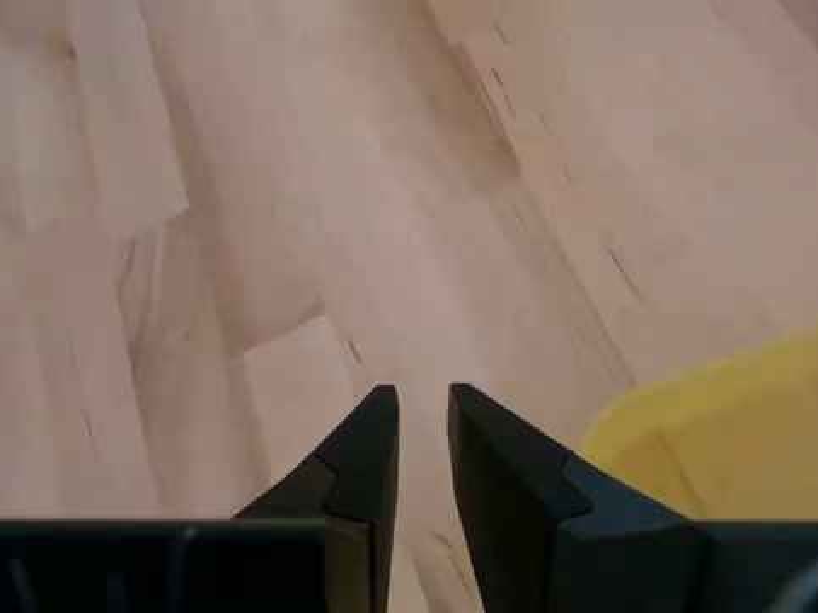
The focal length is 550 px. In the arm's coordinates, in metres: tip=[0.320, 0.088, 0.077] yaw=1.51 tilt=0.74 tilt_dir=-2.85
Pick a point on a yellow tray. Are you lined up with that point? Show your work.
Yellow tray: pixel (779, 436)
Going straight down, the gripper lands at: (484, 442)
Gap right in the image ≈ 0.089 m
Gap up in the image ≈ -0.001 m
Image right, in the arm's axes = (cos(yaw), sin(yaw)) = (cos(1.51), sin(1.51)) = (0.061, 0.998)
Image up, in the arm's axes = (-sin(yaw), cos(yaw)) = (-0.998, 0.061)
Move = gap right * image right + gap up * image up = 0.089 * (0.061, 0.998) + (-0.001) * (-0.998, 0.061) = (0.006, 0.089) m
Target = tip + move = (0.320, 0.088) + (0.006, 0.089) = (0.326, 0.177) m
Distance to move = sqrt(0.006^2 + 0.089^2) = 0.089 m
Lined up (within 0.02 m)? 0.089 >= 0.02, so no
